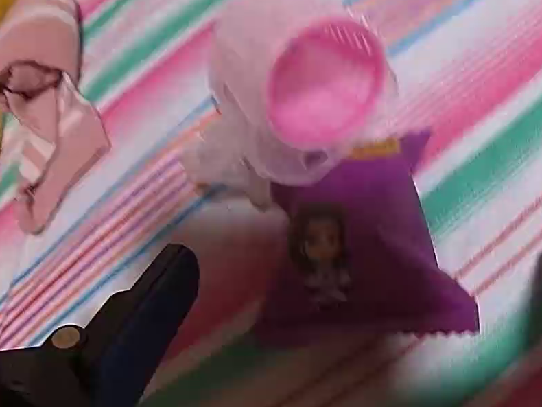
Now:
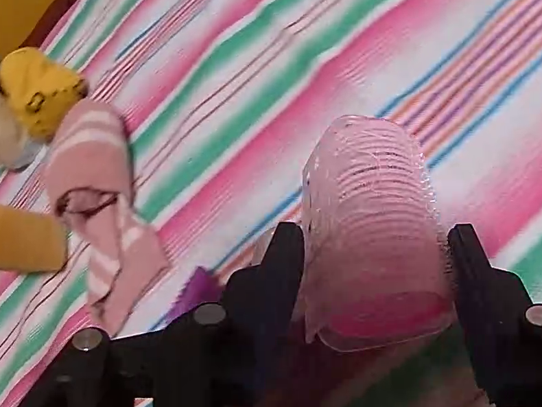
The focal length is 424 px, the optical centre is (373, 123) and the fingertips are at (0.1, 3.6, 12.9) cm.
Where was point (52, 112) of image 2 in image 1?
out of view
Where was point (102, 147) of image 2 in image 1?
[52, 22]
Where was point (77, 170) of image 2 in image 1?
[23, 45]
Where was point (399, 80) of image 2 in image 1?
out of view
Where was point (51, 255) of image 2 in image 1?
out of view
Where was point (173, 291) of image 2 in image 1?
[108, 174]
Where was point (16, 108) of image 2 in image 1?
out of view
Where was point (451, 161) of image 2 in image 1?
[416, 46]
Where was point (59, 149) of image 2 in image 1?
[7, 28]
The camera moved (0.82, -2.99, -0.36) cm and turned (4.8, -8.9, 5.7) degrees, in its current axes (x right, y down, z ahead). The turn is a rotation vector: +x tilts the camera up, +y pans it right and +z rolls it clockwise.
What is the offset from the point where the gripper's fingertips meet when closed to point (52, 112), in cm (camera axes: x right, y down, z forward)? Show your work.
In image 1: out of view, so can't triangulate
Estimated depth ≈ 21.0 cm
Right of the camera ≈ -20.2 cm
Down from the camera ≈ -0.7 cm
Offset = (right, down, depth) − fingertips = (-20.2, -0.7, 21.0) − (0.1, 3.6, 12.9) = (-20.3, -4.3, 8.1) cm
Between the fingers? no
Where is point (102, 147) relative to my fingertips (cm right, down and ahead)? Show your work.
In image 1: (52, 22)
Lens distortion: too large to triangulate
Estimated depth ≈ 16.6 cm
Right of the camera ≈ -12.5 cm
Down from the camera ≈ 1.1 cm
Offset = (right, down, depth) − fingertips = (-12.5, 1.1, 16.6) − (0.1, 3.6, 12.9) = (-12.6, -2.5, 3.7) cm
Between the fingers? no
